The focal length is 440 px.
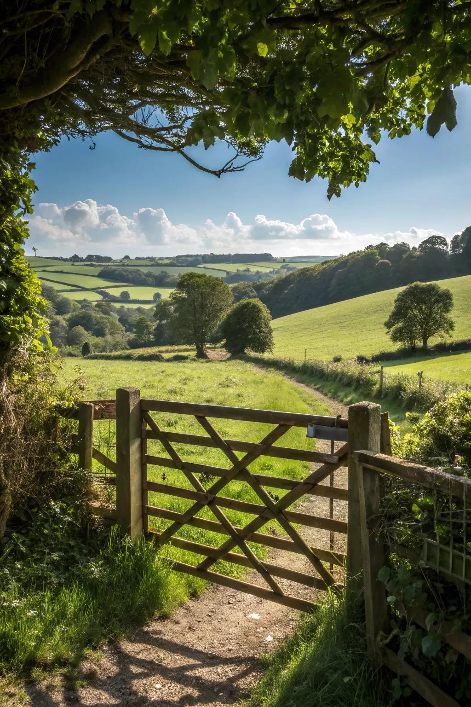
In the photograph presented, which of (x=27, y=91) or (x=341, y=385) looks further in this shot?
(x=341, y=385)

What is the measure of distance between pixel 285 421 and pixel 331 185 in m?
2.25

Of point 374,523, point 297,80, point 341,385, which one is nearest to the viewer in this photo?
point 297,80

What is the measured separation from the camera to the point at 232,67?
8.33 ft

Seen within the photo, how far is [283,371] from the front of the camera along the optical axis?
38.2m

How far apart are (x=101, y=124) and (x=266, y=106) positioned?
4.06m

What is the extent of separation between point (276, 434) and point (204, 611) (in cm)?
224

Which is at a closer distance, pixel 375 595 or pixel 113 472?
pixel 375 595

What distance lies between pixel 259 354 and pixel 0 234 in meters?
44.6

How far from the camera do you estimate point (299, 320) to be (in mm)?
77625

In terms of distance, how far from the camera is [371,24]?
3.93 meters

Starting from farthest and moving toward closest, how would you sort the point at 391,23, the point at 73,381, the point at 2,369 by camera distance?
the point at 73,381 → the point at 2,369 → the point at 391,23

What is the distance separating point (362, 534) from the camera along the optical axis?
315 centimetres

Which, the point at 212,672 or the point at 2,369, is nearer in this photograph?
the point at 212,672

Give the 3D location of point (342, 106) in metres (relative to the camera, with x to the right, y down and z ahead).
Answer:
(0.58, -1.34, 2.39)

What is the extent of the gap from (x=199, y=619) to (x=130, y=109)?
6.16 meters

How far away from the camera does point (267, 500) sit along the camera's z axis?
4367 millimetres

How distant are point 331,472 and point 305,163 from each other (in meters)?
2.77

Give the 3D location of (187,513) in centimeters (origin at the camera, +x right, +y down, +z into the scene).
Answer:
(-55, 185, 509)

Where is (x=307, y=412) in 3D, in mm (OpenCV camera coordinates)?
(2947, 2416, 18203)

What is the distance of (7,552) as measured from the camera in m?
4.73

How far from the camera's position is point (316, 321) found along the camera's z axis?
7181 centimetres

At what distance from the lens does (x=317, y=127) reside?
296 centimetres
